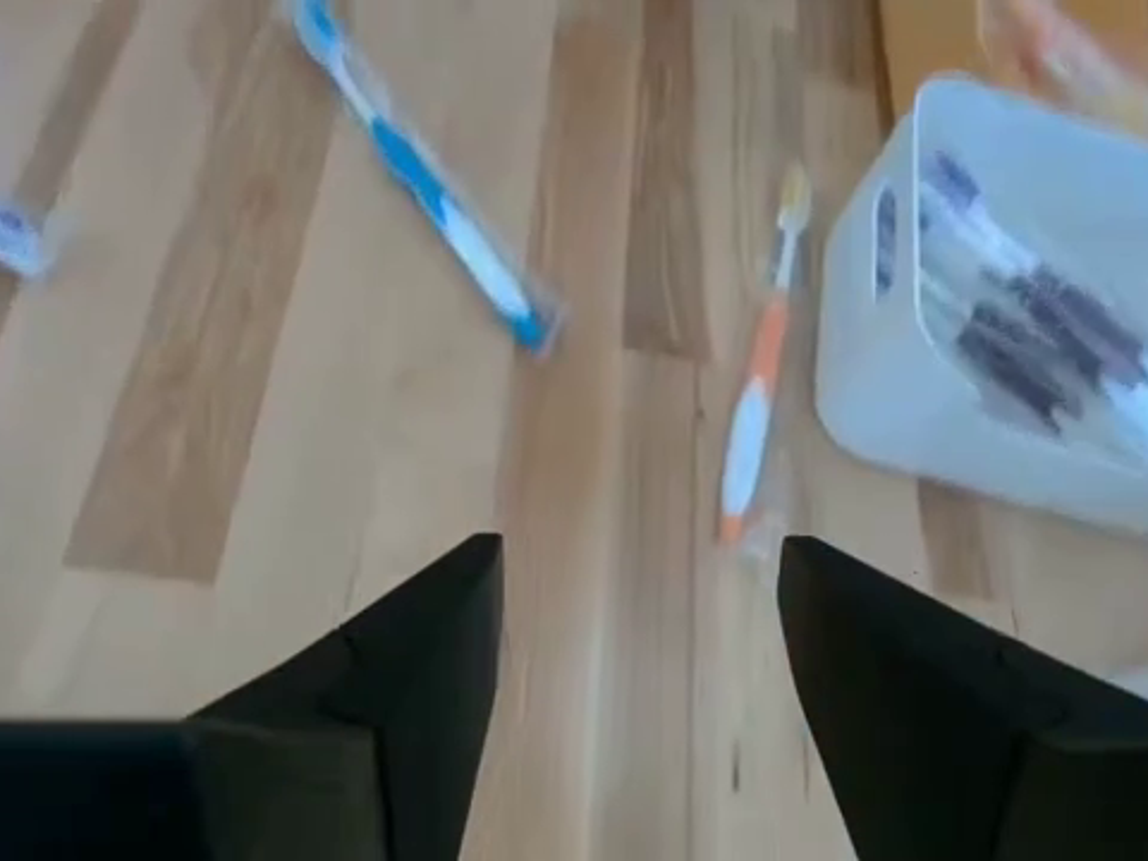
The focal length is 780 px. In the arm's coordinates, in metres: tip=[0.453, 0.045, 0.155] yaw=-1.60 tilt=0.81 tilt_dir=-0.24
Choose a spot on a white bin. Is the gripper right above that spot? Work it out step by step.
White bin: pixel (1048, 336)
Going straight down, the gripper lands at: (491, 693)
Gap right in the image ≈ 0.211 m
Gap up in the image ≈ 0.135 m
Image right, in the arm's axes = (cos(yaw), sin(yaw)) = (cos(-1.60), sin(-1.60)) = (-0.029, -1.000)
Image up, in the arm's axes = (-sin(yaw), cos(yaw)) = (1.000, -0.029)
Move = gap right · image right + gap up · image up = 0.211 · (-0.029, -1.000) + 0.135 · (1.000, -0.029) = (0.129, -0.215) m
New position = tip + move = (0.453, 0.045) + (0.129, -0.215) = (0.582, -0.170) m
Length of the move = √(0.129² + (-0.215)²) = 0.251 m
Lined up (within 0.02 m)? 0.251 ≥ 0.02, so no
